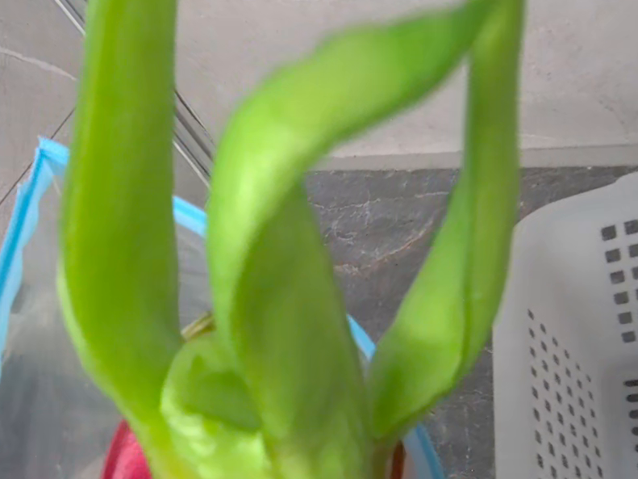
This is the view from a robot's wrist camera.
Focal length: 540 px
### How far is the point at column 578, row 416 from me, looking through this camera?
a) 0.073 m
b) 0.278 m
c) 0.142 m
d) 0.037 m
b)

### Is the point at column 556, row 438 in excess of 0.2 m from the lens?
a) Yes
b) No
a)

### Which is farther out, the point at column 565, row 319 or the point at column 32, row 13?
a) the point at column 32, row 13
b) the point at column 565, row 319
a)

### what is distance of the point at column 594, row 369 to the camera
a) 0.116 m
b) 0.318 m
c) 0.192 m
b)

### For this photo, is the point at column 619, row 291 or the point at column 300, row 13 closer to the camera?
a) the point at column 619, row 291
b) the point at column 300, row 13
a)

